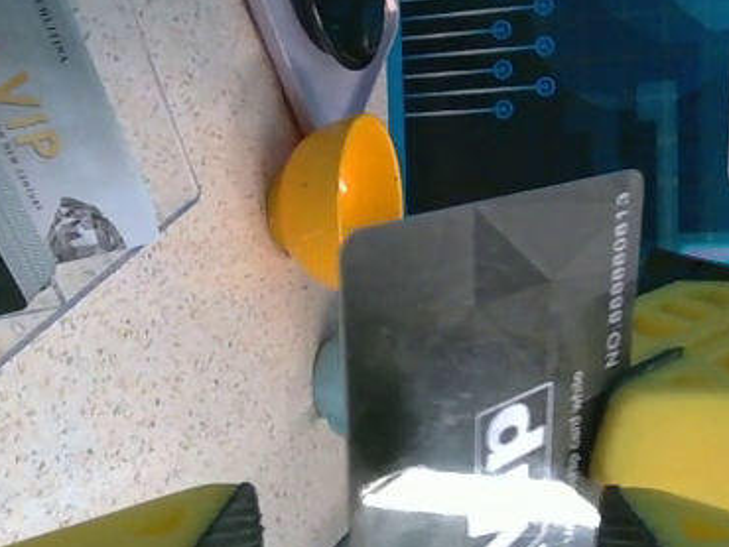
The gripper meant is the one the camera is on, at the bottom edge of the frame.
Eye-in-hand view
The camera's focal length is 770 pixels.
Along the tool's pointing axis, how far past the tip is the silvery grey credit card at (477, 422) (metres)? Looks like 0.012 m.
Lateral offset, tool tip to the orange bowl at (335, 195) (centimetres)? Should be 5.1 cm left.
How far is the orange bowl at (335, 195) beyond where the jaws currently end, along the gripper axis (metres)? 0.315 m ahead.
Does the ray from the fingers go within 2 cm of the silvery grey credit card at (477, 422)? yes
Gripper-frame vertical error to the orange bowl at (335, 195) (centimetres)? Shift 9.4 cm down.
